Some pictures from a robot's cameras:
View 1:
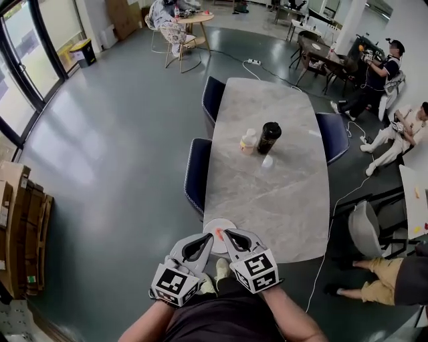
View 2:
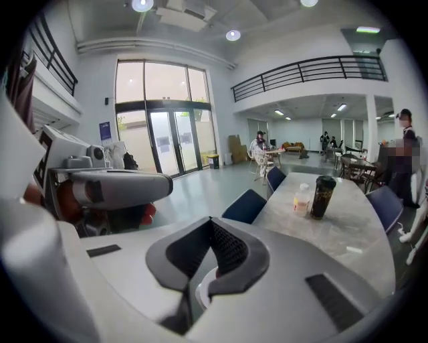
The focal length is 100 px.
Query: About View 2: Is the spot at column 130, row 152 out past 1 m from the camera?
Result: Yes.
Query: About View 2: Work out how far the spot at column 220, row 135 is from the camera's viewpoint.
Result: Approx. 3.88 m.
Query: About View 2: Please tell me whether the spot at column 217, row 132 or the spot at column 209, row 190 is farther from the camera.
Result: The spot at column 217, row 132.
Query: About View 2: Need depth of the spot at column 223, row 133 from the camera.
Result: Approx. 3.97 m.
